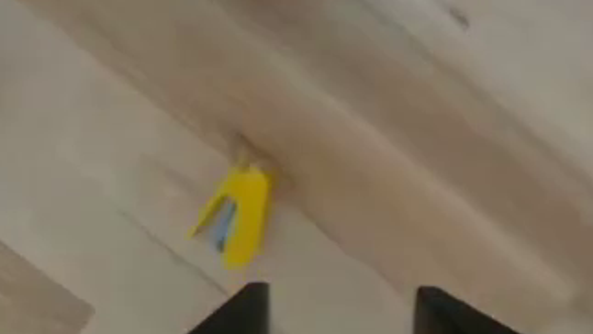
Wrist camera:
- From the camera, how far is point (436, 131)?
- Roughly 0.228 m.
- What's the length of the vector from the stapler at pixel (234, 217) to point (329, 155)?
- Around 0.044 m.
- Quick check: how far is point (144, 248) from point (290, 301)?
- Around 0.064 m, point to point.
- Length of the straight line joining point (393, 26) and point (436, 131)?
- That's roughly 0.042 m.
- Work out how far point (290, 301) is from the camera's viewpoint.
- About 0.243 m from the camera.
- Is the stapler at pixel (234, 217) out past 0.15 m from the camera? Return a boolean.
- True
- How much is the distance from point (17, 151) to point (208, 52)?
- Best guess: 0.089 m.
